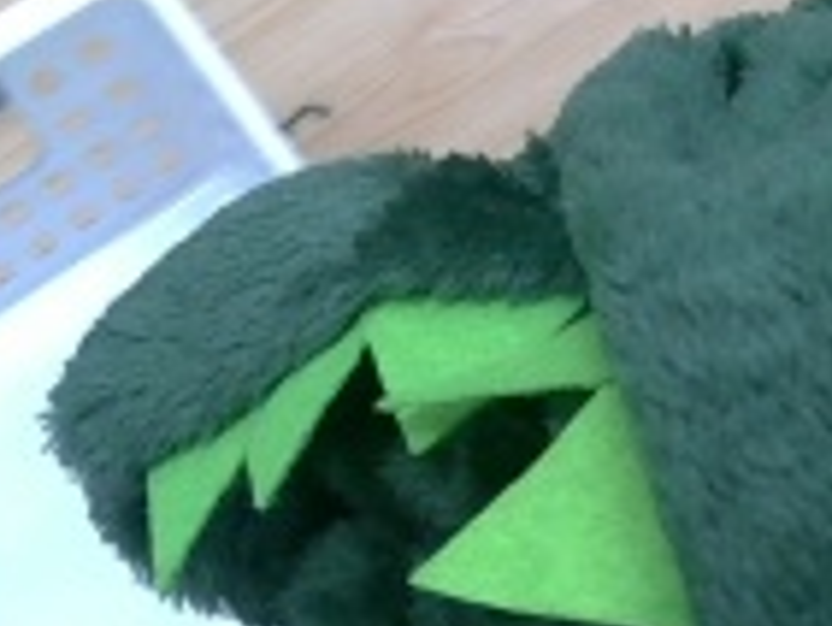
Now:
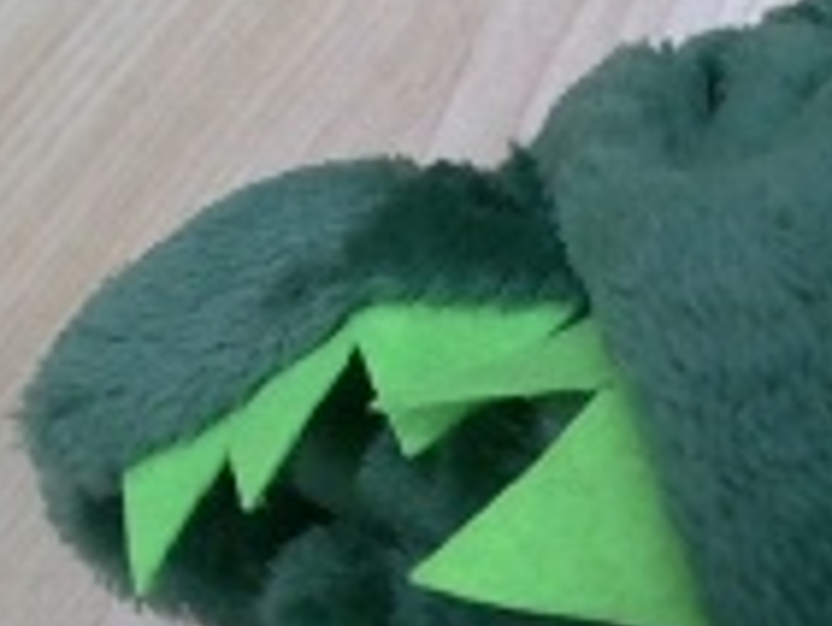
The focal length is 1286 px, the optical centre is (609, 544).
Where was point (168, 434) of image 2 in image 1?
moved
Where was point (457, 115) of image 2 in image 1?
out of view
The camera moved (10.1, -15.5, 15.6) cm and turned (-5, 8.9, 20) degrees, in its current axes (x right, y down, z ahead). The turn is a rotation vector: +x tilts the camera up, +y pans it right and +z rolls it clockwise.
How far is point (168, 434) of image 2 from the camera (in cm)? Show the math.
Match in image 1: it moved, so can't triangulate
Estimated depth ≈ 9.9 cm
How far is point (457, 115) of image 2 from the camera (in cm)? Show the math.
Match in image 1: out of view, so can't triangulate
Estimated depth ≈ 22.0 cm
